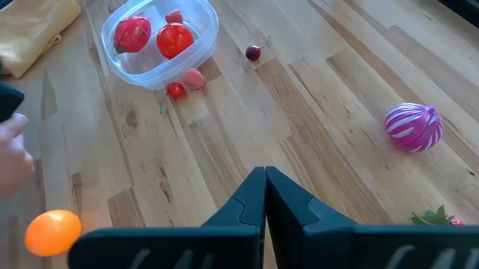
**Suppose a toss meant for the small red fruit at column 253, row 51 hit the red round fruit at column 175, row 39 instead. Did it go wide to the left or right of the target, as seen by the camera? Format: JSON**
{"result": "left"}

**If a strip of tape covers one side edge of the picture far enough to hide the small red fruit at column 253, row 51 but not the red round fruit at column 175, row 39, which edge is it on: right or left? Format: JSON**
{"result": "right"}

